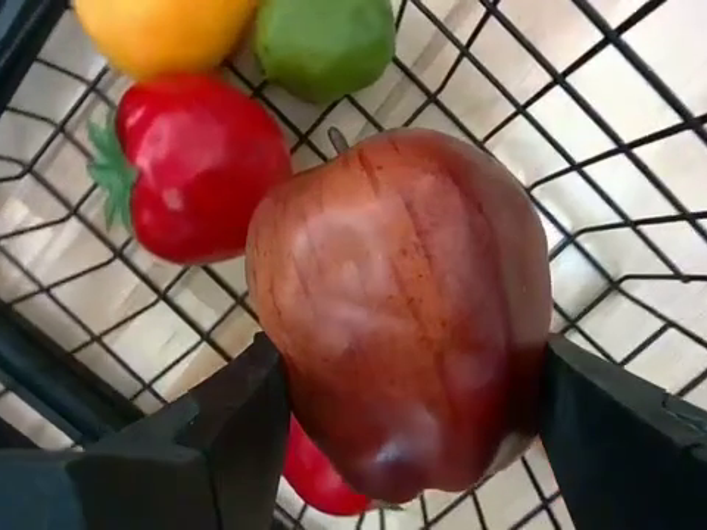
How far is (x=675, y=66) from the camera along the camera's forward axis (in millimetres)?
192

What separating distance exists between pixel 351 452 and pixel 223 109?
0.391 ft

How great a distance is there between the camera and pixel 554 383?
9.0 centimetres

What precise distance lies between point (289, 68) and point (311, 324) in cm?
11.5

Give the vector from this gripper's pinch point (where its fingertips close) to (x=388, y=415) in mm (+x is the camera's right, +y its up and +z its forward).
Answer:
(-7, -8, -21)

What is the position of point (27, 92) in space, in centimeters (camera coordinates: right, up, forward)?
(-15.1, 8.0, 22.4)

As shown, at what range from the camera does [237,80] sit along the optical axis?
0.212 metres

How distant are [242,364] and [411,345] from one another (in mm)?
31

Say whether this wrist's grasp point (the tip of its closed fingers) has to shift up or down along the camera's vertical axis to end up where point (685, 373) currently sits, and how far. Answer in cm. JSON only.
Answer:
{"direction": "down", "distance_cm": 2.9}

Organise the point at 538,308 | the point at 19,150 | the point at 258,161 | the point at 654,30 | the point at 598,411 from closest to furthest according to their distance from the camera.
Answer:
the point at 598,411
the point at 538,308
the point at 258,161
the point at 654,30
the point at 19,150

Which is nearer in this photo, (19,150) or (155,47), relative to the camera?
(155,47)

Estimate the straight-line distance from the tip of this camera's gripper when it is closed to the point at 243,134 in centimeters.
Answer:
9.6

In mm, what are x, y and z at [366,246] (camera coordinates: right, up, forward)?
(2, 3, 86)

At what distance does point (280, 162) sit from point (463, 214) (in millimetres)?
101

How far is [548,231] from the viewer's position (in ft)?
0.681

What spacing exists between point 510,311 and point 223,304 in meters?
0.171

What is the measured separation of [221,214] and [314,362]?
8.7 cm

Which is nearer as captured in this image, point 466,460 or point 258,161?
point 466,460

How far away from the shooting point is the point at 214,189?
158mm

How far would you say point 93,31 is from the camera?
166 mm

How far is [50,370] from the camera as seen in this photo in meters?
0.231

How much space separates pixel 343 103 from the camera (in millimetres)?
210

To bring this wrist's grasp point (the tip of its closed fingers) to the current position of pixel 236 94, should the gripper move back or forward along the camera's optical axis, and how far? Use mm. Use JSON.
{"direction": "forward", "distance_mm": 58}

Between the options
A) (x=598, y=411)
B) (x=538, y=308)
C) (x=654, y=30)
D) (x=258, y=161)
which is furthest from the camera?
(x=654, y=30)

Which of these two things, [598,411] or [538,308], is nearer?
[598,411]

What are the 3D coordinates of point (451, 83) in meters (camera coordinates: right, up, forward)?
(0.042, 0.078, 0.203)

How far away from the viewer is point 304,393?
0.308ft
